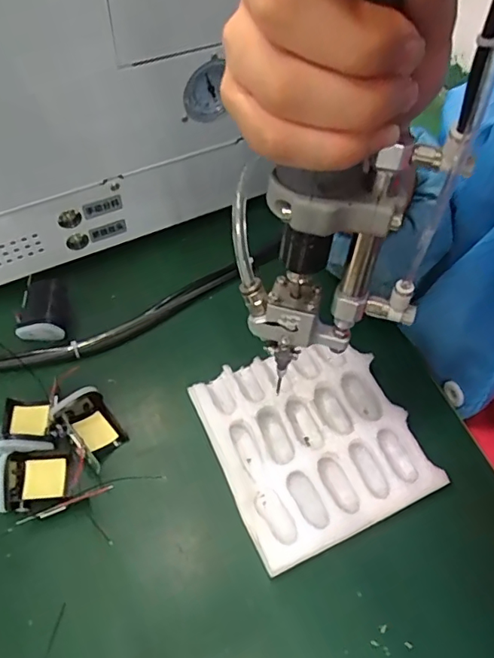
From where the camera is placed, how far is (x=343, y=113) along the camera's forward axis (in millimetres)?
166

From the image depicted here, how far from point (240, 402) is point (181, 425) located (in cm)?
4.6

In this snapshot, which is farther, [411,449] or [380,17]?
[411,449]

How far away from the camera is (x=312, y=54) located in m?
0.156

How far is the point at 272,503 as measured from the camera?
1.090 feet

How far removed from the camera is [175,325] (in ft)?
1.333

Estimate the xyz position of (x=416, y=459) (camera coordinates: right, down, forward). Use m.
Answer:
(0.111, 0.085, 0.337)

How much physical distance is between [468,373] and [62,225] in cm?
31.1

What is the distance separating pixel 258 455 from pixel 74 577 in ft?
0.435

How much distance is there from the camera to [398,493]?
0.330 m

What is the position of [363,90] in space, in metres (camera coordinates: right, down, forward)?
(0.036, -0.074, 0.161)

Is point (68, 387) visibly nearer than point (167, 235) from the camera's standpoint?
Yes

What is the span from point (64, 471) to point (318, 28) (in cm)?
29.8

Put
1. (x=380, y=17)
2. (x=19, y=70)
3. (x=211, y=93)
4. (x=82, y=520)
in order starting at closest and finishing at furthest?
1. (x=380, y=17)
2. (x=19, y=70)
3. (x=82, y=520)
4. (x=211, y=93)

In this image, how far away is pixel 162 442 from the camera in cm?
35.6

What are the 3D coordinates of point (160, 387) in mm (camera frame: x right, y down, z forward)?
(-63, 43, 378)

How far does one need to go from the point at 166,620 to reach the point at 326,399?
0.570 feet

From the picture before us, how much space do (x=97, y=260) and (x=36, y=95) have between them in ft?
0.487

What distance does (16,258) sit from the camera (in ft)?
1.275

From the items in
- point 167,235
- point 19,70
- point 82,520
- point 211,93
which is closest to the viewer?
point 19,70

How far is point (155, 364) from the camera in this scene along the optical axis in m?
0.387

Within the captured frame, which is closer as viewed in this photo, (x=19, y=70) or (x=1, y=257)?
(x=19, y=70)

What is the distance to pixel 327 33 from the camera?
0.151 m
